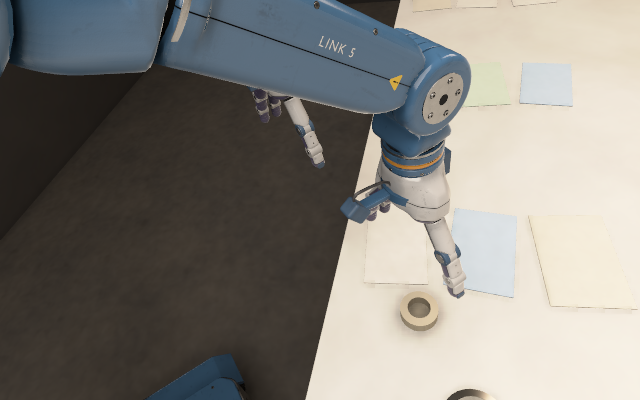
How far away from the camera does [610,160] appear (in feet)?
2.68

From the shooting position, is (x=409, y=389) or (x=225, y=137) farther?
(x=225, y=137)

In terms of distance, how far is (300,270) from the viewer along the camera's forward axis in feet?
5.41

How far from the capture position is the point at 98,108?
8.483 feet

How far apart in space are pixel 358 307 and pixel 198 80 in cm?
243.5

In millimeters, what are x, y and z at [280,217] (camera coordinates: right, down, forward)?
(-176, 78, 1848)

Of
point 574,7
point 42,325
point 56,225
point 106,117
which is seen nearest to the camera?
point 574,7

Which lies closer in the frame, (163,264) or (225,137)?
(163,264)

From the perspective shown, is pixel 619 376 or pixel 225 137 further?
pixel 225 137

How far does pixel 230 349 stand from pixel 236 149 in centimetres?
109.4

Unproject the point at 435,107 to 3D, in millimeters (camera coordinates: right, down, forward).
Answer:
(90, -72, 324)

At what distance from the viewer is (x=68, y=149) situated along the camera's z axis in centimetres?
239.8

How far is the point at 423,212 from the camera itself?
409 millimetres

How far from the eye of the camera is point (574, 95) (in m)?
0.96

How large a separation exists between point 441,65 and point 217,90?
251.9 centimetres

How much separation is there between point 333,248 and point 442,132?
1358mm

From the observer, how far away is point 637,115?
34.76 inches

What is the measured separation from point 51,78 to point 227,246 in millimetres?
1451

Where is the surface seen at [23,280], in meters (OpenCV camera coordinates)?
(-1.328, 0.361, 1.861)

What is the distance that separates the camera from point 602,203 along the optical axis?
756 mm

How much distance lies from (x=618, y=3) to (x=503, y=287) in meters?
1.01

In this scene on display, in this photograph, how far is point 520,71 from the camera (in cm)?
104.8

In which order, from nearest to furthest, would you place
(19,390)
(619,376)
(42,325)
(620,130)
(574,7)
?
(619,376)
(620,130)
(574,7)
(19,390)
(42,325)
